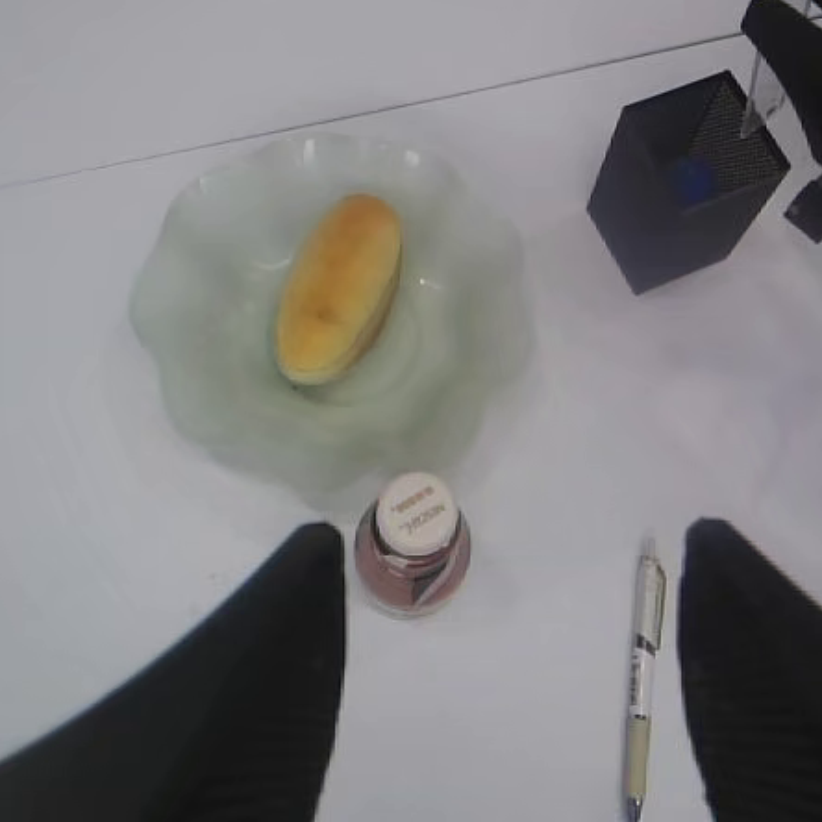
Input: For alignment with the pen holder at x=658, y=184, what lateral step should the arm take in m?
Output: Right: 0.082 metres
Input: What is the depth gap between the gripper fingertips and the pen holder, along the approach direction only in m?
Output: 0.392 metres
